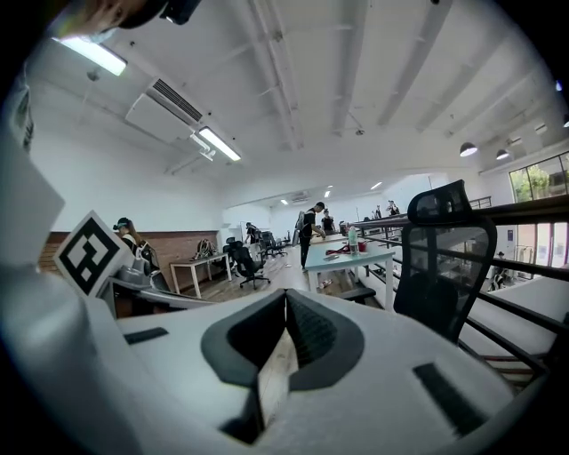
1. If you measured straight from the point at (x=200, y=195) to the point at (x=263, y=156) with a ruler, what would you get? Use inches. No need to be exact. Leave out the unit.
85
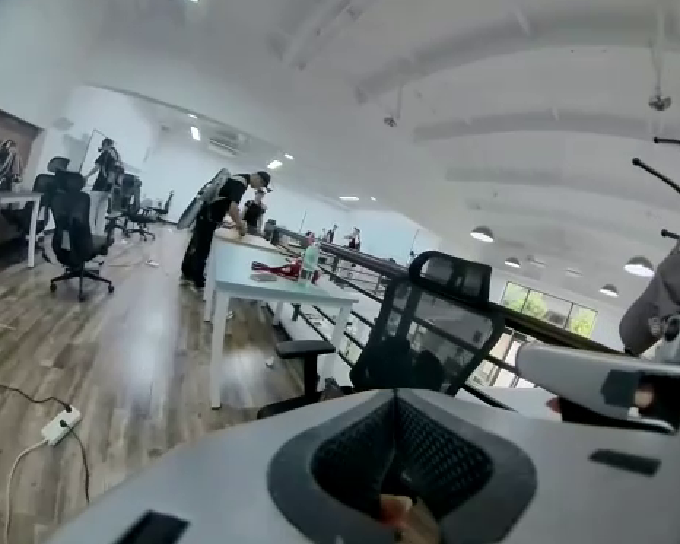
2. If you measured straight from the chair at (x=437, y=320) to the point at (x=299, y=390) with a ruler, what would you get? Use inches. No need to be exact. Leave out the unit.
46
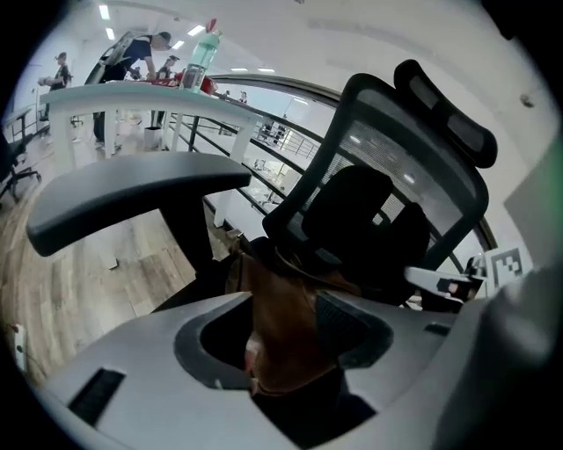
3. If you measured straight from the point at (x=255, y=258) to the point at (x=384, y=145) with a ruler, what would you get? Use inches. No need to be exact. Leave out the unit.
15
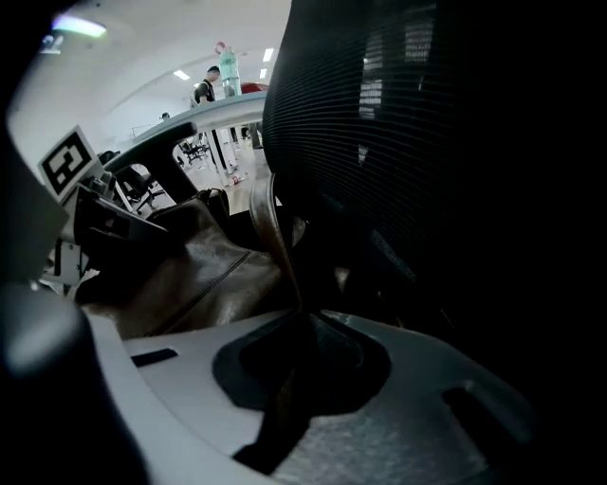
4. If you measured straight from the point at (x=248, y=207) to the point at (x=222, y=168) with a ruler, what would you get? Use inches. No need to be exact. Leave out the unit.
32
